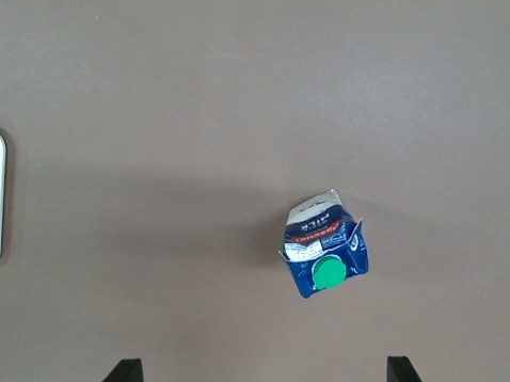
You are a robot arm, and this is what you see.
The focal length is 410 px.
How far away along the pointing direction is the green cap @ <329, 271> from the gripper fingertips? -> 9.2 inches
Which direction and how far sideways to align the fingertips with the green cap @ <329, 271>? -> right 1.9 inches
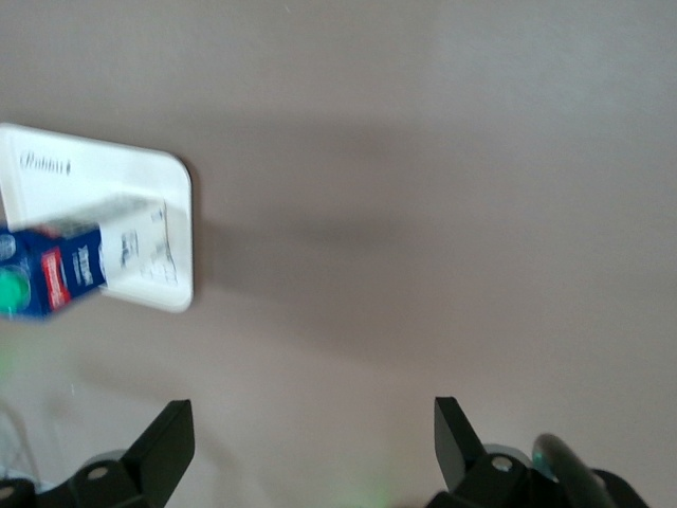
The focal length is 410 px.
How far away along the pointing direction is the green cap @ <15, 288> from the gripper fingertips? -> 8.2 inches
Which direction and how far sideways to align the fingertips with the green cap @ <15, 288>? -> left 11.1 inches
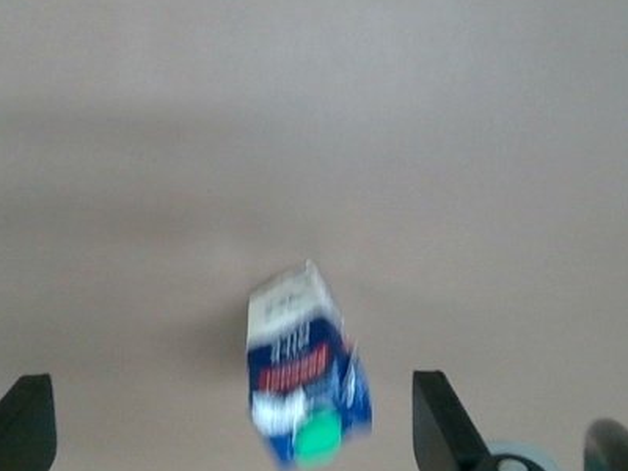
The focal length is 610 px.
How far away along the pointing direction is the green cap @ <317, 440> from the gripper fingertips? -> 9.0 inches
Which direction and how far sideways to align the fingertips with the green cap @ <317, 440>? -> right 1.7 inches
